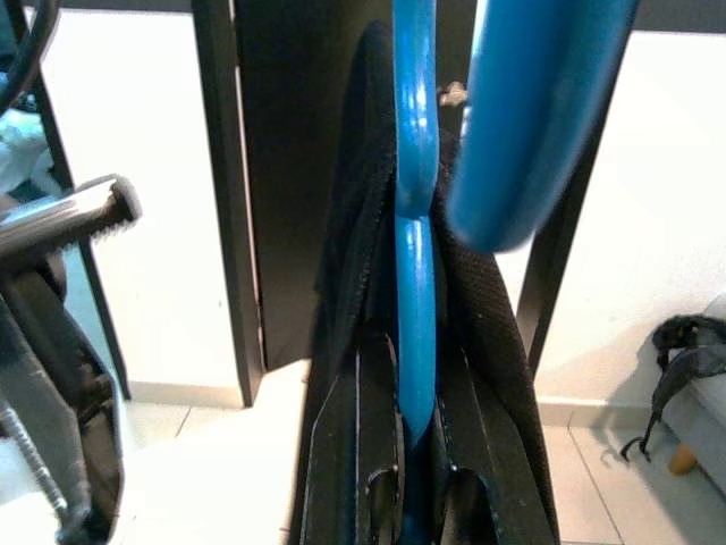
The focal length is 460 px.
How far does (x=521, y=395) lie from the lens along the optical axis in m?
0.09

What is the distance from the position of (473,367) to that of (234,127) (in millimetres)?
1052

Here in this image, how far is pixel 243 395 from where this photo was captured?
1.28 meters

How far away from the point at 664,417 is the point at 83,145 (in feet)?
4.89

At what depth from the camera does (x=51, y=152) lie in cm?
103.1

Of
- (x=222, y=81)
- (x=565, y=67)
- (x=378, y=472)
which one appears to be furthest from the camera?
(x=222, y=81)

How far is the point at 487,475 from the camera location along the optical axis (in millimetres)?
63

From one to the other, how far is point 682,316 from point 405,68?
1.29 m

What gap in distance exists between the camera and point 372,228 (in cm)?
9.1

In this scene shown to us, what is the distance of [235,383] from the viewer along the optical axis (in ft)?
4.16

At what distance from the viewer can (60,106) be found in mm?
974

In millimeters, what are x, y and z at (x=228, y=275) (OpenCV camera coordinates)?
(-329, 22, 1134)

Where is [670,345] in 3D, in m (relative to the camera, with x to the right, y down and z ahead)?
(0.735, 0.188, 1.087)

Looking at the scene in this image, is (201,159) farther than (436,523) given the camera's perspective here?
Yes

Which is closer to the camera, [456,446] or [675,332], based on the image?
[456,446]

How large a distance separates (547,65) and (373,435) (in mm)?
77

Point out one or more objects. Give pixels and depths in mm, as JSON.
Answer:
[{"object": "blue bar", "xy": [413, 295], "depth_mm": 72}]

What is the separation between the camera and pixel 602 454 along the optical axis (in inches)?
46.86
